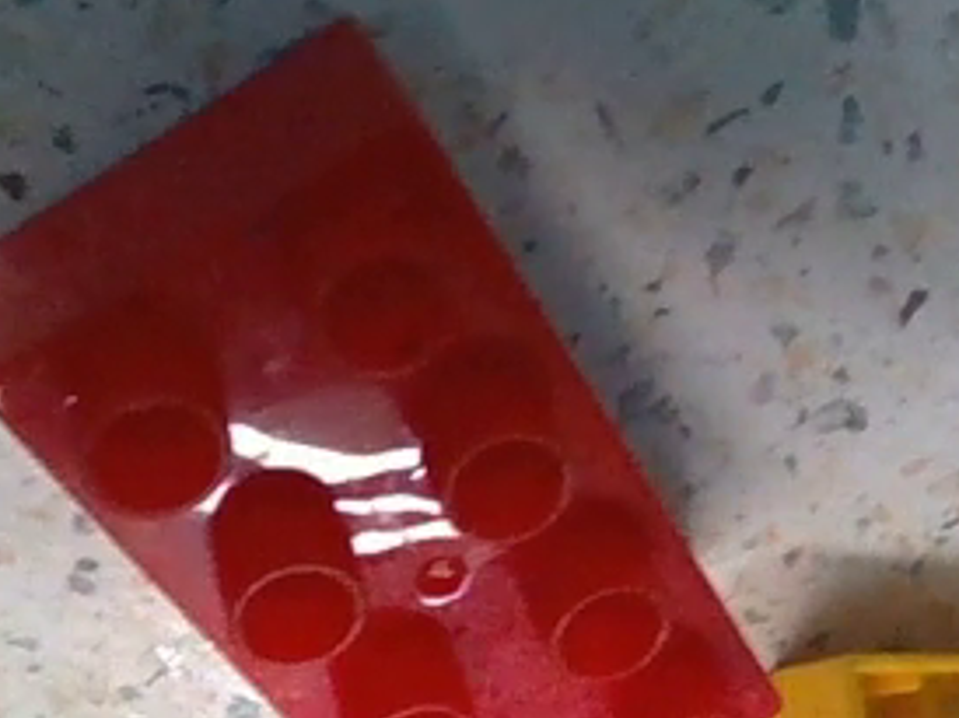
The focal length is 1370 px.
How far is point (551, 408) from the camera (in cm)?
9.1
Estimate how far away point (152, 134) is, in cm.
9.6
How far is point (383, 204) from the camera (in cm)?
8.3
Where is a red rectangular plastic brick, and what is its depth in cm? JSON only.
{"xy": [281, 359], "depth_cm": 8.6}
